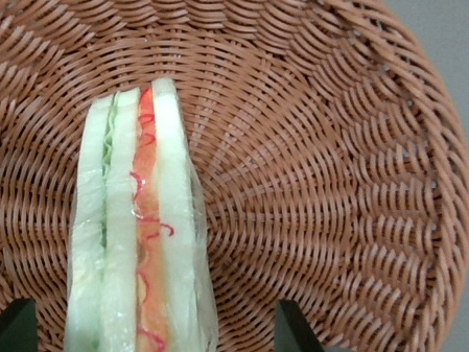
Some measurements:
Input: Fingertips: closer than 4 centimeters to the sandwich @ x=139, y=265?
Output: Yes
